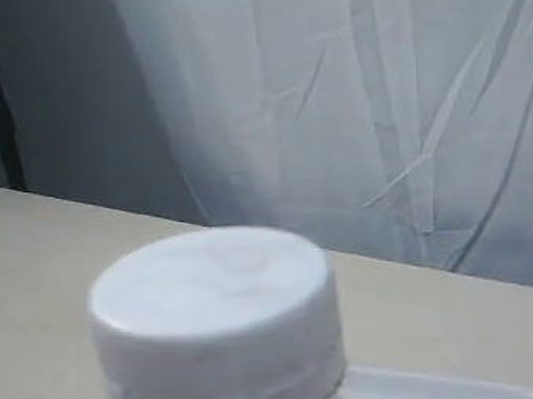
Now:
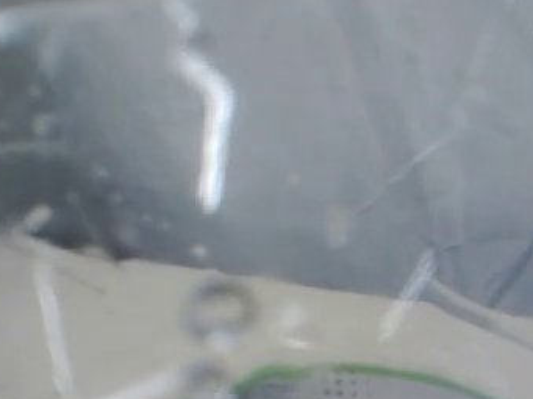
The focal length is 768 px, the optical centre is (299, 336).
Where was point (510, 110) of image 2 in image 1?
[456, 149]
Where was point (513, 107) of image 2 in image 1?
[458, 148]
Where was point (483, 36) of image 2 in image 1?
[442, 105]
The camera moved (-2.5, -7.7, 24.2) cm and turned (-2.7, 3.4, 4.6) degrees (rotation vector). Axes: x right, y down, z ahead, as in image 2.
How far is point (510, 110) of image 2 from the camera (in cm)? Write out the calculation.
Match in image 1: (456, 149)
Lens distortion: small
With the camera's turn undone = (456, 149) rotated by (2.7, -3.4, -4.6) degrees = (394, 102)
Parallax in x = 394 − 510 = -116 px
Pixels from centre = 394 − 299 = 95 px
Depth = (focal length × move right − pixels from centre × move ahead) ÷ parallax = (768 × (-2.5) − 95 × 24.2) ÷ (-116) = (-1920 − 2299) ÷ (-116) = -4219 ÷ (-116) = 36.4 cm
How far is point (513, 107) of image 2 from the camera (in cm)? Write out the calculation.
Match in image 1: (458, 148)
Lens distortion: small
With the camera's turn undone = (458, 148) rotated by (2.7, -3.4, -4.6) degrees = (396, 101)
Parallax in x = 396 − 513 = -117 px
Pixels from centre = 396 − 299 = 97 px
Depth = (focal length × move right − pixels from centre × move ahead) ÷ parallax = (768 × (-2.5) − 97 × 24.2) ÷ (-117) = (-1920 − 2347.4) ÷ (-117) = -4267.4 ÷ (-117) = 36.5 cm
